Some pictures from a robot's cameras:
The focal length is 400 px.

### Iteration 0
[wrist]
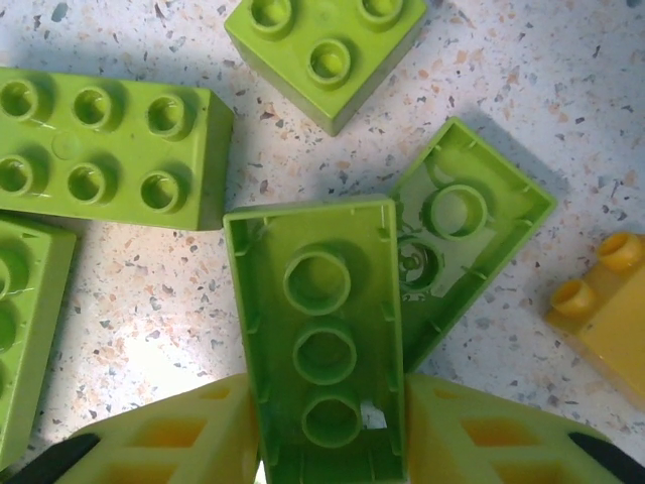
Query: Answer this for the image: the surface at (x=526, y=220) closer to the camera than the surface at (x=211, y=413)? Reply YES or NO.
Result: NO
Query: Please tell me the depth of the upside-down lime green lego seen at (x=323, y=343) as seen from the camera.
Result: 8.3 centimeters
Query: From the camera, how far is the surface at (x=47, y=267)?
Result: 9.7 centimeters
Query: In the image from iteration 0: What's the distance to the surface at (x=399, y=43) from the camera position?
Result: 8.5 centimeters
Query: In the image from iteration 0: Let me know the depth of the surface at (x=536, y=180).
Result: 10.3 centimeters

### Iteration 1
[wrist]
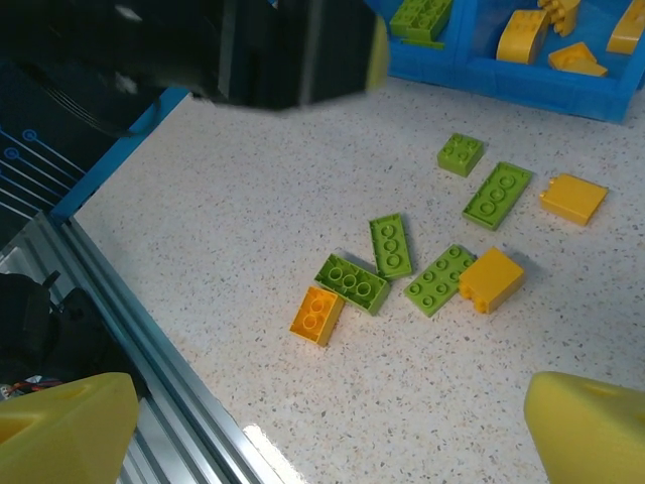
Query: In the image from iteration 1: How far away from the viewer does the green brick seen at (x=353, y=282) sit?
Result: 37.0 centimeters

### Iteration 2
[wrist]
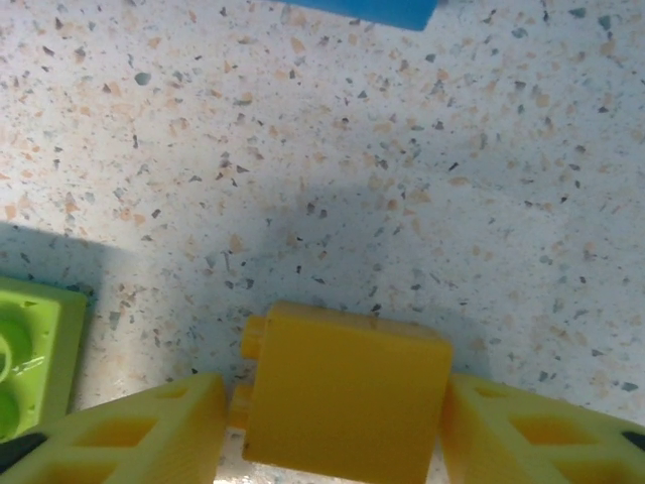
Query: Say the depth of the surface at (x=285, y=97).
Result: 9.2 centimeters
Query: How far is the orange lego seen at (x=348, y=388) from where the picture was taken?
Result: 7.9 centimeters
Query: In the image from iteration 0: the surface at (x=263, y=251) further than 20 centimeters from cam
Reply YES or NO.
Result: NO
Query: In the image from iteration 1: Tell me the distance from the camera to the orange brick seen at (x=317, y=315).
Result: 35.9 centimeters
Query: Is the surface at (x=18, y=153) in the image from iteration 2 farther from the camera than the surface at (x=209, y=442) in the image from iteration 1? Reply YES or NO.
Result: NO
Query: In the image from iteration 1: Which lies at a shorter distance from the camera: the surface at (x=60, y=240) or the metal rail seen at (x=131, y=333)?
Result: the metal rail seen at (x=131, y=333)
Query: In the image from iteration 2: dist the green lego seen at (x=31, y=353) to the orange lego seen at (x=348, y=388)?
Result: 7.0 centimeters
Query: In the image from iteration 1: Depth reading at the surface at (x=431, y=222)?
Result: 38.1 centimeters
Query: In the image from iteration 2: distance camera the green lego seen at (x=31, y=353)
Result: 8.6 centimeters
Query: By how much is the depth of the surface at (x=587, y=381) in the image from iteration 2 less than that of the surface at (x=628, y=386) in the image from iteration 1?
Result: 17.7 centimeters
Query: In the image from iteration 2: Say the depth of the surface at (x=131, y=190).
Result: 9.3 centimeters
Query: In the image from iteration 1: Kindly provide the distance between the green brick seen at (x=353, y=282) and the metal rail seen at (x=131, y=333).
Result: 27.5 centimeters
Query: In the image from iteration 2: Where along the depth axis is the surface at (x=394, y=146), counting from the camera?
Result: 9.3 centimeters
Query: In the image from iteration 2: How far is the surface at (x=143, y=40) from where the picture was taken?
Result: 9.1 centimeters
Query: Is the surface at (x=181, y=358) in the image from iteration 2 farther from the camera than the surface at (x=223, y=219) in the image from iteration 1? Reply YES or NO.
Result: NO
